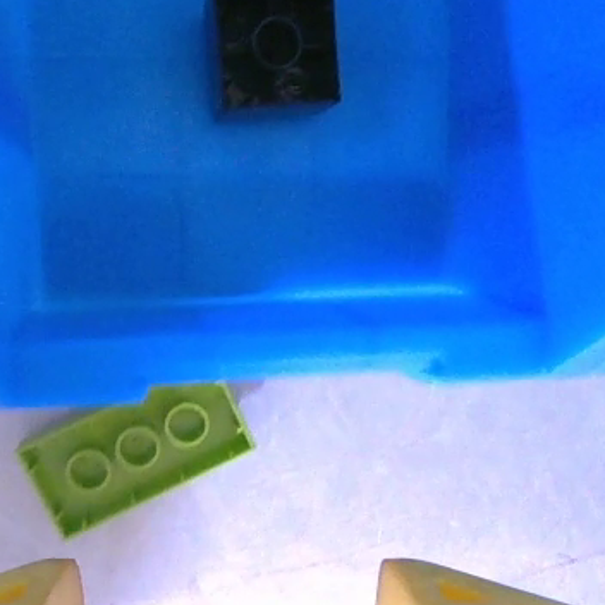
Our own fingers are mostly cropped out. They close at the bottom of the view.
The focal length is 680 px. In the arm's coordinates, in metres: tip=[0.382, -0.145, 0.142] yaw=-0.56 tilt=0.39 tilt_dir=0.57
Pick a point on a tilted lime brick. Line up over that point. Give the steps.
Tilted lime brick: pixel (134, 456)
Spot straight below the gripper: (162, 421)
Error right in the picture ≈ -0.008 m
Error up in the picture ≈ -0.010 m
Picture right, in the arm's axes = (cos(yaw), sin(yaw)) = (cos(-0.56), sin(-0.56)) = (0.847, -0.531)
Picture up, in the arm's axes = (-sin(yaw), cos(yaw)) = (0.531, 0.847)
Move = error right × picture right + error up × picture up = -0.008 × (0.847, -0.531) + (-0.010) × (0.531, 0.847) = (-0.012, -0.004) m
Target = tip + move = (0.382, -0.145) + (-0.012, -0.004) = (0.370, -0.149) m
Length of the move = √((-0.012)² + (-0.004)²) = 0.013 m
Lined up to begin with (within 0.02 m)? 0.013 < 0.02, so yes
